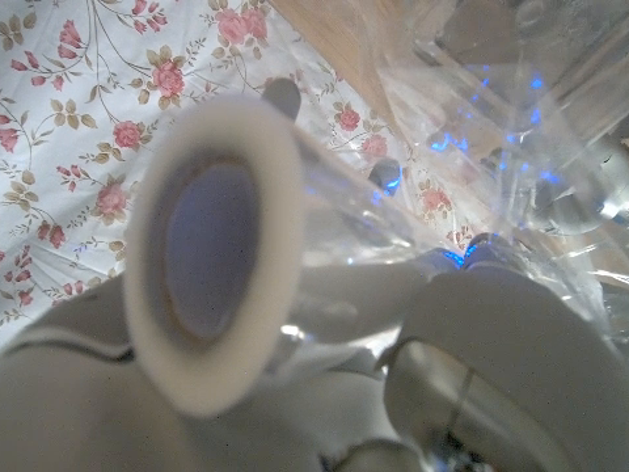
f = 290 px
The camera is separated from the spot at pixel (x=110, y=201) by 576 mm.
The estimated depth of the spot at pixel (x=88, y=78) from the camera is 539 mm.
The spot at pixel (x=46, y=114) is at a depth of 526 mm.
